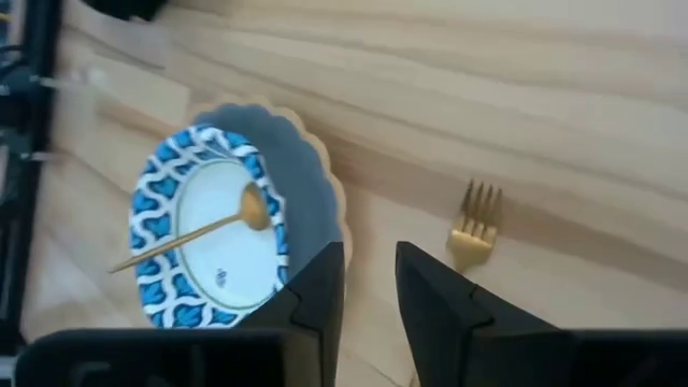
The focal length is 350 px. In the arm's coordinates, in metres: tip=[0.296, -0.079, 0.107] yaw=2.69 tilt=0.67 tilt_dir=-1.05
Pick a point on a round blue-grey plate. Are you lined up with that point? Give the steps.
Round blue-grey plate: pixel (306, 194)
Where the gripper would land if lowered vertically: (465, 230)
Gap right in the image ≈ -0.108 m
Gap up in the image ≈ 0.021 m
Image right, in the arm's axes = (cos(yaw), sin(yaw)) = (cos(2.69), sin(2.69)) = (-0.900, 0.436)
Image up, in the arm's axes = (-sin(yaw), cos(yaw)) = (-0.436, -0.900)
Move = gap right × image right + gap up × image up = -0.108 × (-0.900, 0.436) + 0.021 × (-0.436, -0.900) = (0.088, -0.066) m
Goal = tip + move = (0.296, -0.079) + (0.088, -0.066) = (0.384, -0.145) m
Length of the move = √(0.088² + (-0.066)²) = 0.110 m
Lined up (within 0.02 m)? 0.110 ≥ 0.02, so no
